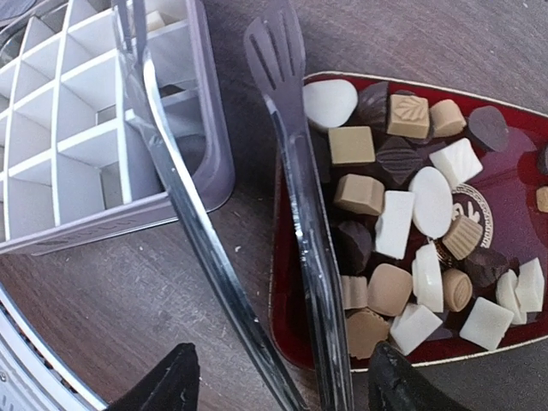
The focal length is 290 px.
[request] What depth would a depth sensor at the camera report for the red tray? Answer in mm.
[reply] 163 millimetres
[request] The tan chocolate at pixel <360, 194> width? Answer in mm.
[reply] 24 millimetres
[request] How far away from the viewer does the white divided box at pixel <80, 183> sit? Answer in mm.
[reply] 137 millimetres
